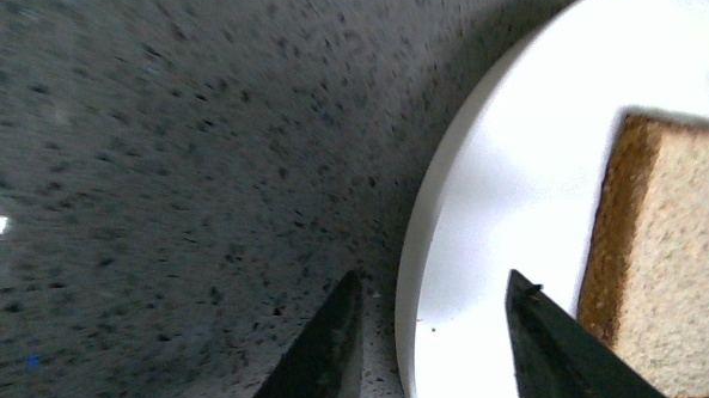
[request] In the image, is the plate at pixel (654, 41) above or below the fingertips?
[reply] above
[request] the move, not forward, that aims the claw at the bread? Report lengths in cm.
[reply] right 9, down 4
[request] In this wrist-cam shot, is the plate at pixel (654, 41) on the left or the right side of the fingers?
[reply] right
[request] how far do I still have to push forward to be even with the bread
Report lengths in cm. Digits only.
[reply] 5
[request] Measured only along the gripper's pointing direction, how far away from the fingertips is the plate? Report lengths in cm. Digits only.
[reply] 9
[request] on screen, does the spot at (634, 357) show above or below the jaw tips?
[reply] below
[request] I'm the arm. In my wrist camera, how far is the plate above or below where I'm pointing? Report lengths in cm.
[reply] up 3
